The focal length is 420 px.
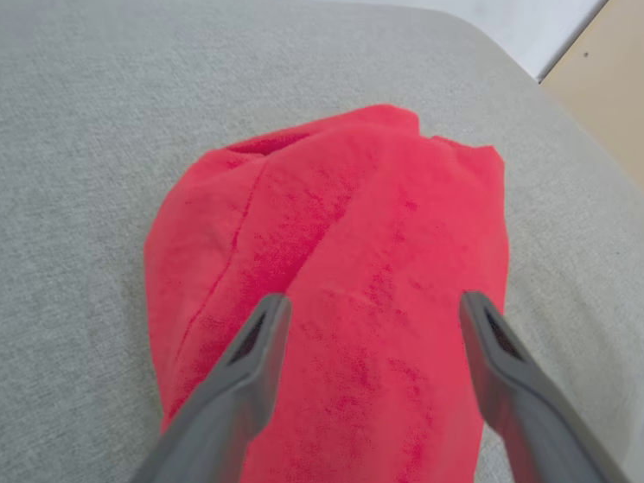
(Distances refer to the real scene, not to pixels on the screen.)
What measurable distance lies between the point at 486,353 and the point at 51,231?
17.6 centimetres

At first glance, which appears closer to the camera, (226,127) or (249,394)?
(249,394)

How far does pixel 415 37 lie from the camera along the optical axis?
0.487m

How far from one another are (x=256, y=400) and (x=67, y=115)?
0.203 metres

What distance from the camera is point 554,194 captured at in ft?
1.261

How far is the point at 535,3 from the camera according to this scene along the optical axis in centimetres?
96.8

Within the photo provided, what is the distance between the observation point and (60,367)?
0.152 m

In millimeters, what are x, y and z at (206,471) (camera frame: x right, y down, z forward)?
(-18, 36, 65)

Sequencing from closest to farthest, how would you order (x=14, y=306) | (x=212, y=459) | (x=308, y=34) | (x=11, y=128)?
1. (x=212, y=459)
2. (x=14, y=306)
3. (x=11, y=128)
4. (x=308, y=34)

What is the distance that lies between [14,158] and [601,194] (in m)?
0.480

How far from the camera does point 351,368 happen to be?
5.14 inches

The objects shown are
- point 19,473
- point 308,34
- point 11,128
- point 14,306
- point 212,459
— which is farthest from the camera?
point 308,34

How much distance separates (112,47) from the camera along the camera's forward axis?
276mm

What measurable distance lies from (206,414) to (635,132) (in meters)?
1.461

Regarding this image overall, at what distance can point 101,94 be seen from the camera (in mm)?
243

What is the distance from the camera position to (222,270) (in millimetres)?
146

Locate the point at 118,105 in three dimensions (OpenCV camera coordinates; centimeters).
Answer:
(-10.8, -7.2, 24.1)

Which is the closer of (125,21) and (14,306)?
(14,306)

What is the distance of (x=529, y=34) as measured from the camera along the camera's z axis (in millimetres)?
1064

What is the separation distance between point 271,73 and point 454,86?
0.698 ft

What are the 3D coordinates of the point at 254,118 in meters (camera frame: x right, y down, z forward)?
(-0.041, -0.077, 0.277)

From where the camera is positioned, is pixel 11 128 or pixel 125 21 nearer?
pixel 11 128

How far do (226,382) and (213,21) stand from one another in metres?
0.339
